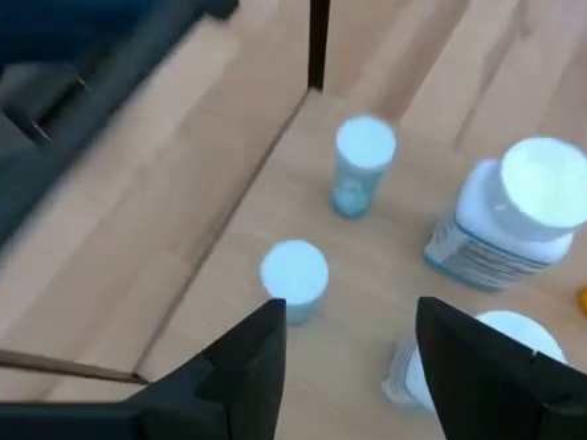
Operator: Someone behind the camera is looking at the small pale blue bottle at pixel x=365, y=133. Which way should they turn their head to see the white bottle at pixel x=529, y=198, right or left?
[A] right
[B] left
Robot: [A] right
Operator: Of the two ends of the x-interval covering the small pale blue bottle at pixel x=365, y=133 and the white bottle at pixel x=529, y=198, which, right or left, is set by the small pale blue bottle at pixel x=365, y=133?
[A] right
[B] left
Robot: [B] left
